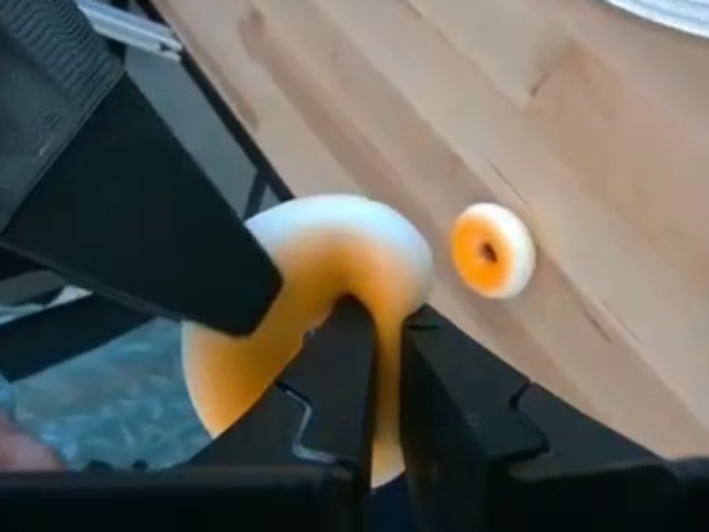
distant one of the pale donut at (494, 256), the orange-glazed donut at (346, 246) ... the pale donut
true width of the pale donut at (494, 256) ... 4 cm
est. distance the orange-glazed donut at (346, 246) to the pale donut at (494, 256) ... 25 cm
